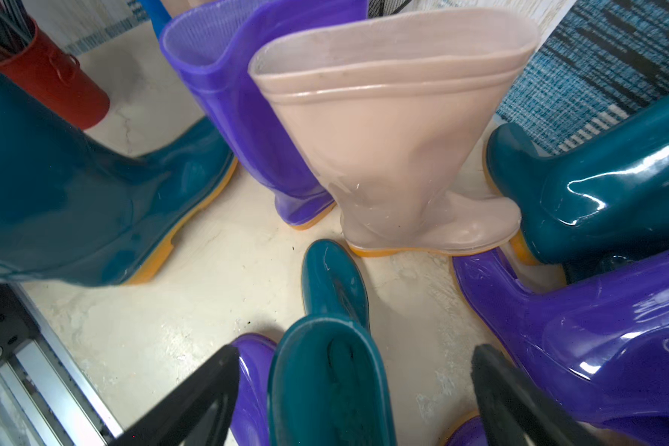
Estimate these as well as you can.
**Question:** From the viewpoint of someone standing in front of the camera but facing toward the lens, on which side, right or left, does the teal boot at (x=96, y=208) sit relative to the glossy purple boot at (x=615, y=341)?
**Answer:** right

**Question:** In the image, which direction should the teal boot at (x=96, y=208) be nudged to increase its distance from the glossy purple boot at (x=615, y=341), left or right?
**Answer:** left

